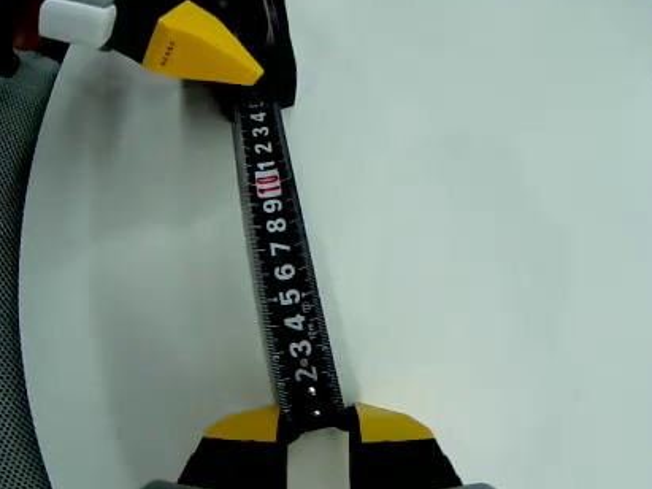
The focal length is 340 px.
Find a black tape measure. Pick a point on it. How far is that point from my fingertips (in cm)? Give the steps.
Where the fingertips would meet: pixel (333, 401), depth ≈ 12.5 cm
Black tape measure: pixel (305, 380), depth ≈ 11.3 cm
Ahead = object depth - fingertip depth = 11.3 - 12.5 = -1.2 cm
Right of the fingertips ≈ -1.0 cm
Down from the fingertips ≈ -1.5 cm
Straight-line distance = √(ahead² + right² + down²) = √((-1.2)² + (-1.0)² + (-1.5)²) = 2.2 cm
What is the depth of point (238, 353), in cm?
13.2
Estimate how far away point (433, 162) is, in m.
0.153
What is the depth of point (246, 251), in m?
0.144
